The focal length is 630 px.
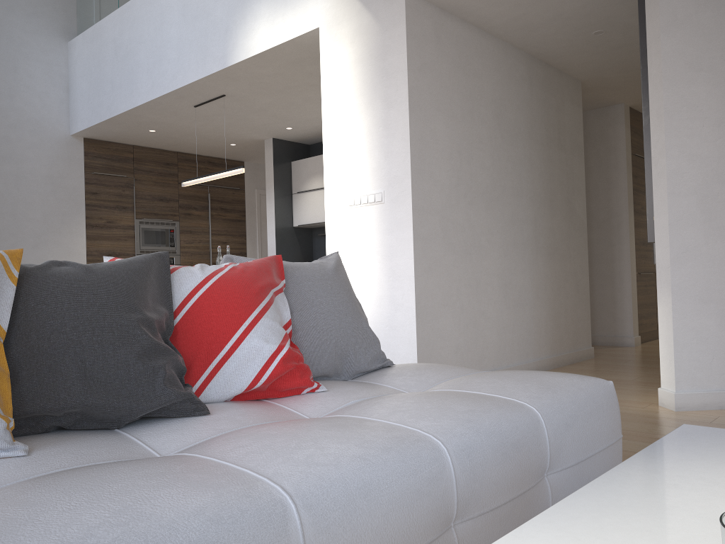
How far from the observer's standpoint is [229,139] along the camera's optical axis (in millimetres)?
7496

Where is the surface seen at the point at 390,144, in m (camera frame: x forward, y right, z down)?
(3.88, 0.17, -0.79)

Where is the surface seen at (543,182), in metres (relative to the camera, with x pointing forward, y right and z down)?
(5.05, 1.46, -0.72)

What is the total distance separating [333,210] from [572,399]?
8.91 feet

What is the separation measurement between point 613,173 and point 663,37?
10.8ft

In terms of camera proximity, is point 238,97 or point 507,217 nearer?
point 507,217

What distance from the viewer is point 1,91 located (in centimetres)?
653

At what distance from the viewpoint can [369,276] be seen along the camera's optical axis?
4.01 m

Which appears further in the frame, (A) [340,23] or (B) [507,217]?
(B) [507,217]

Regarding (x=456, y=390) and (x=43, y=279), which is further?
(x=456, y=390)

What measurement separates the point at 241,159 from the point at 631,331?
17.8ft

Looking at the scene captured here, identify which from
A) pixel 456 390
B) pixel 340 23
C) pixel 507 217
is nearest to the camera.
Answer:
pixel 456 390

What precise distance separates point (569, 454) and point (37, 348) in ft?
4.31

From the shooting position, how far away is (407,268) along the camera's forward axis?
3801 millimetres

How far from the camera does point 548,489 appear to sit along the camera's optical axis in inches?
61.8

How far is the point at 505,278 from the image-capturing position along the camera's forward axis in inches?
179

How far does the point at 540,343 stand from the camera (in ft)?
16.1

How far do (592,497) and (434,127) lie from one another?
11.1 ft

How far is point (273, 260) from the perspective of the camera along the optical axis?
6.47ft

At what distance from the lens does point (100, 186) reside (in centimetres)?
728

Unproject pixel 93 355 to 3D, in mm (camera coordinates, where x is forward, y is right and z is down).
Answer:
(1362, -584, 182)

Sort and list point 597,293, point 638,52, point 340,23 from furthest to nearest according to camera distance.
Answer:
point 597,293 → point 638,52 → point 340,23

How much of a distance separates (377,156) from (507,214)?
47.5 inches
